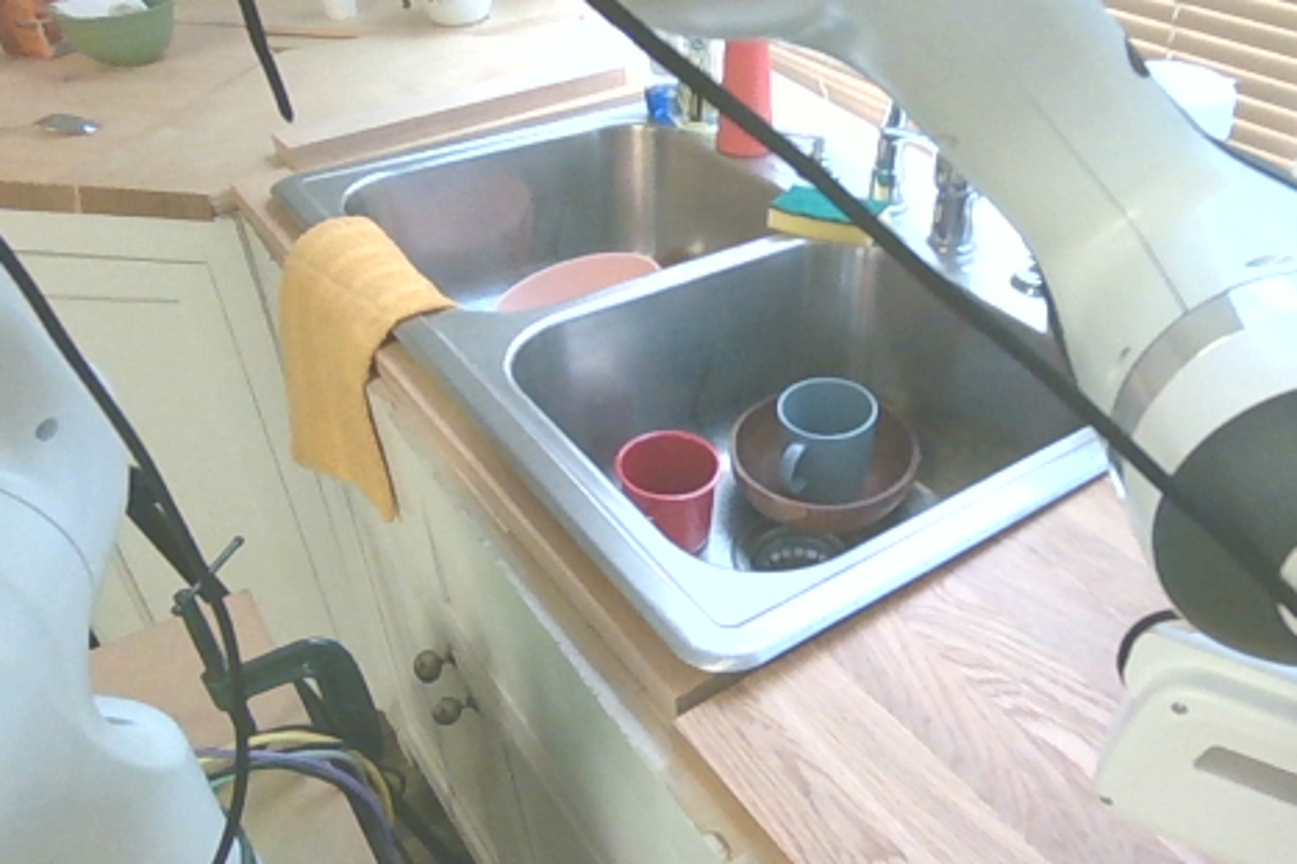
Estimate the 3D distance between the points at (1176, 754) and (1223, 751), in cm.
1.5
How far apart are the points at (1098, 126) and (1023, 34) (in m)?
0.039
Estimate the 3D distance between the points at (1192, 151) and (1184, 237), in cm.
3.3
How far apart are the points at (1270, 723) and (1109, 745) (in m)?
0.057
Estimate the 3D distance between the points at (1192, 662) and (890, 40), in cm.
22.8
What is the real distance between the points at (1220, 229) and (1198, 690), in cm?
15.2
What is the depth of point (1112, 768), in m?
0.393
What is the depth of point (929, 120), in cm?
32.4
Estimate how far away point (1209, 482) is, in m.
0.257
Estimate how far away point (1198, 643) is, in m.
0.372
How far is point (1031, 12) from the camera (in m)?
0.300
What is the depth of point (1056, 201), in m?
0.338
